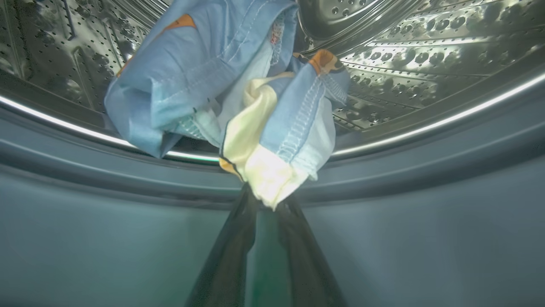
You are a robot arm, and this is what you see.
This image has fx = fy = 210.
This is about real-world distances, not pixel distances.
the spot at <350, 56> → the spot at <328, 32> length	0.05 m.
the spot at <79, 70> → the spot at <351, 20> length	0.33 m.
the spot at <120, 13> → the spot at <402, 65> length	0.35 m.
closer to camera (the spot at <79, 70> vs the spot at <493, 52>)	The spot at <493, 52>.
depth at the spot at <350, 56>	0.29 m.
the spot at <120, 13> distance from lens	0.25 m.
